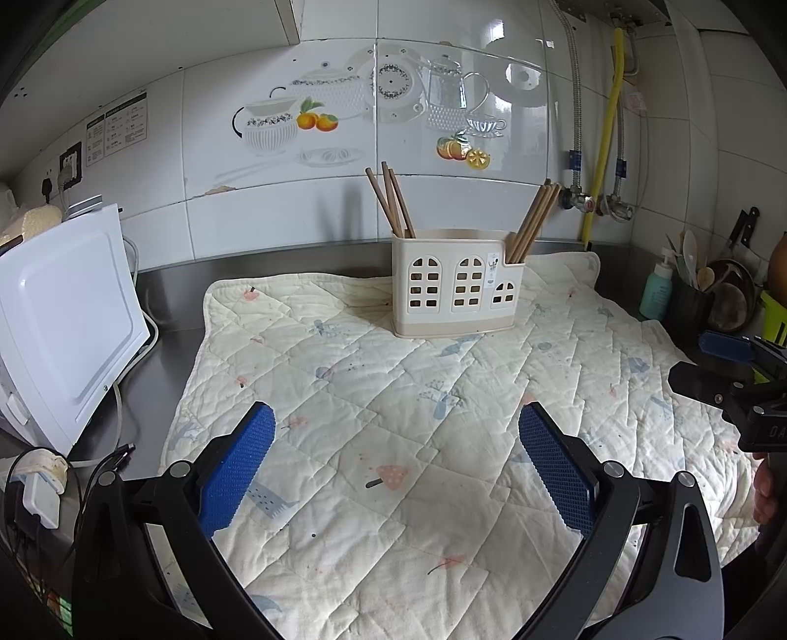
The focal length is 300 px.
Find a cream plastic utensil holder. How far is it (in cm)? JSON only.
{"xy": [455, 287], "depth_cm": 40.6}
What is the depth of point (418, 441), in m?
0.268
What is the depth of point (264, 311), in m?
0.463
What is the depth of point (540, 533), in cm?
17.2
